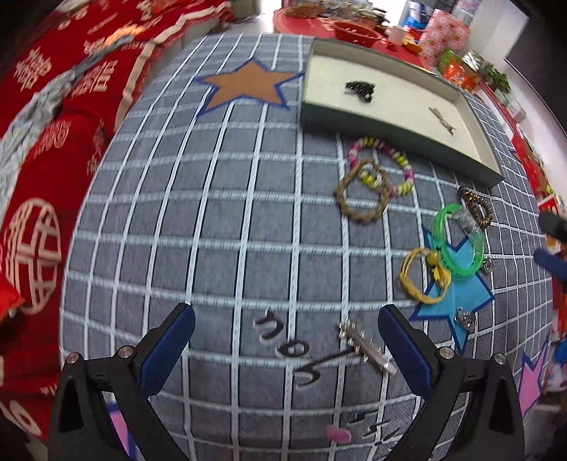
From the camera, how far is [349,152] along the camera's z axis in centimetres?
20.3

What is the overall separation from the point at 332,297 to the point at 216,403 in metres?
0.127

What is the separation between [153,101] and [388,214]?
325mm

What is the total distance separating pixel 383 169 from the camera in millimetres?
199

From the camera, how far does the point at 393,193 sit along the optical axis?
18.9 cm

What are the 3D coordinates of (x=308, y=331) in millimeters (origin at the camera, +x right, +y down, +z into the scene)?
(19, 74, 150)

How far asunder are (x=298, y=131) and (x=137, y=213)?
17.8 cm

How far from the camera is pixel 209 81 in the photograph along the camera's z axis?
240 millimetres

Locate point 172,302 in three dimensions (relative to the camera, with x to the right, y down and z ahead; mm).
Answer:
(-89, 56, 152)

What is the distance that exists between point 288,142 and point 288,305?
14.9 centimetres

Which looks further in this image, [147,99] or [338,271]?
[147,99]

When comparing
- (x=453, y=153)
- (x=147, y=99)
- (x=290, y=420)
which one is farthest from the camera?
(x=147, y=99)

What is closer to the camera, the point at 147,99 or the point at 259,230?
the point at 259,230

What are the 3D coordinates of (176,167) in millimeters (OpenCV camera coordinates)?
(-105, -63, 192)

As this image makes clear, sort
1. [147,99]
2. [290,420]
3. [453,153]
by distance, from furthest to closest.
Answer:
[147,99]
[453,153]
[290,420]

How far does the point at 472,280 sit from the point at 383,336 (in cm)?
16.5

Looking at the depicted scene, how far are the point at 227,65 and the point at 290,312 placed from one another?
0.338 metres

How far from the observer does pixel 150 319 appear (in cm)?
14.7

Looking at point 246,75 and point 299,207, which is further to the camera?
point 246,75

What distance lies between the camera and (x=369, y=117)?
0.605 feet

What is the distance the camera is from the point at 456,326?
0.151 m

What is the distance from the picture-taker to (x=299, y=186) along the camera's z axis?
188 mm

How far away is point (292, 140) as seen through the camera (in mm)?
204
